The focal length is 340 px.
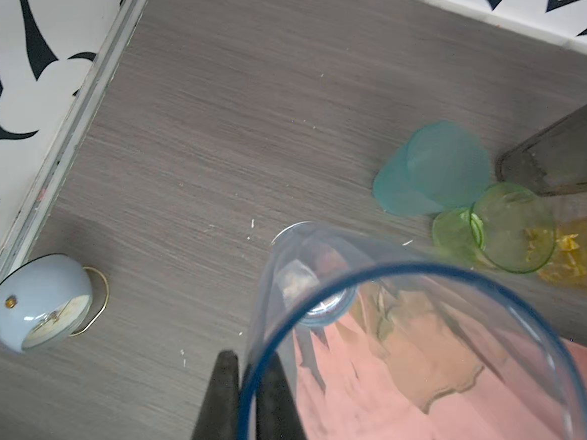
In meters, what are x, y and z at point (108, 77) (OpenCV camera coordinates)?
(-0.261, -0.188, 0.421)

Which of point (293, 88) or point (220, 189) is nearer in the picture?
point (220, 189)

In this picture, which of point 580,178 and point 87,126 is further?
point 87,126

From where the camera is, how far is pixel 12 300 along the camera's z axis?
0.895 feet

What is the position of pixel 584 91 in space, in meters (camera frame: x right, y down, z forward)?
(0.397, -0.170, 0.514)

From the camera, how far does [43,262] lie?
11.75 inches

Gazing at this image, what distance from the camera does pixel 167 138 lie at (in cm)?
41.3

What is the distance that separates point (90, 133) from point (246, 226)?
0.774ft

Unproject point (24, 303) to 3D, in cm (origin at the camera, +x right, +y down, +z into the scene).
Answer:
(-24.3, 7.1, 27.7)

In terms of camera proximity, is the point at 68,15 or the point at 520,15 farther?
the point at 520,15

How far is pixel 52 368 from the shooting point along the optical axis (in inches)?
14.19

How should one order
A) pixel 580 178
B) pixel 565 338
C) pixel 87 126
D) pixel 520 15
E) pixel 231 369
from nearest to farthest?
pixel 231 369 < pixel 580 178 < pixel 87 126 < pixel 565 338 < pixel 520 15

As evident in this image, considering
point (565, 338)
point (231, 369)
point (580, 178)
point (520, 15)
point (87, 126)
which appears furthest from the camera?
point (520, 15)

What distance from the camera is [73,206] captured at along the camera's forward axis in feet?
1.26

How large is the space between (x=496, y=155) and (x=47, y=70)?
23.72 inches

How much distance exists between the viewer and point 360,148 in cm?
45.2

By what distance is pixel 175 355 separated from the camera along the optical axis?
0.38 m

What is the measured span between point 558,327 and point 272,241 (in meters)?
0.35

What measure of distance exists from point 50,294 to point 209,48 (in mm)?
345

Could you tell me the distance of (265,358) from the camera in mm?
84

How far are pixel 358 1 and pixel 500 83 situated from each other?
0.23 metres

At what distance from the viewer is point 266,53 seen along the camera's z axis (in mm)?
451

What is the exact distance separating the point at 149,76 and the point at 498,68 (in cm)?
48.7
